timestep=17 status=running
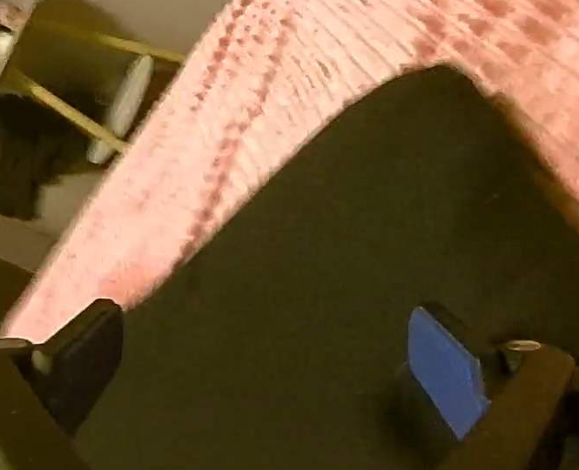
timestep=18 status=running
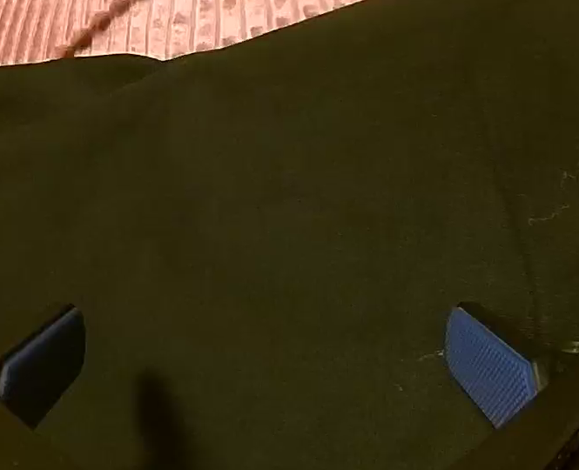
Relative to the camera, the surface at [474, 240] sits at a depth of 0.15 m.
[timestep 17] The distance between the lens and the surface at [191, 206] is 0.49 m.
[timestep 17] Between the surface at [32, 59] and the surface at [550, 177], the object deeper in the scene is the surface at [32, 59].
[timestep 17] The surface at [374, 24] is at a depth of 0.36 m.
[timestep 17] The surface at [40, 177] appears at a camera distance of 1.99 m.
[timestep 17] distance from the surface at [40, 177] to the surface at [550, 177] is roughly 1.99 m
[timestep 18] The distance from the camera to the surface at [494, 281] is 0.15 m.
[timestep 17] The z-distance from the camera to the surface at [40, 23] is 1.83 m.
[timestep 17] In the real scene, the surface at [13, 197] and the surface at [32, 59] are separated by 0.47 m, point to point.
